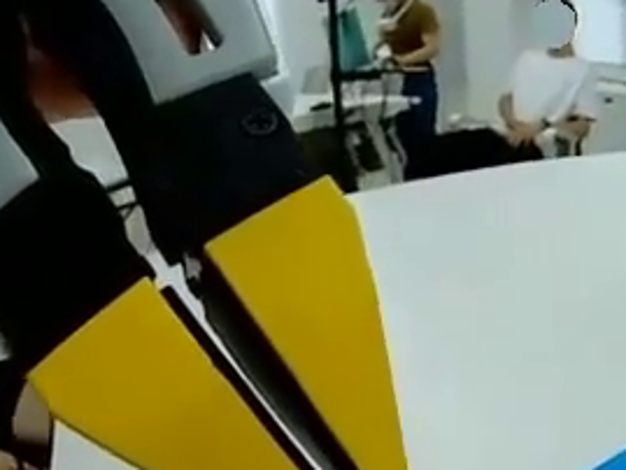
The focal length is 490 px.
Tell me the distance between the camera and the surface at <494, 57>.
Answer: 132.2 in
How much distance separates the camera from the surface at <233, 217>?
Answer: 2.6 in
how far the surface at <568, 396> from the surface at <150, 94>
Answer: 12.0 in
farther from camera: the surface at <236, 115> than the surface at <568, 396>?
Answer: no
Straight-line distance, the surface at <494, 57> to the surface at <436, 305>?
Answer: 137.4 in
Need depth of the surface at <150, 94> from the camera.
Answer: 2.8 in
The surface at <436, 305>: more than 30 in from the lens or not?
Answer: no
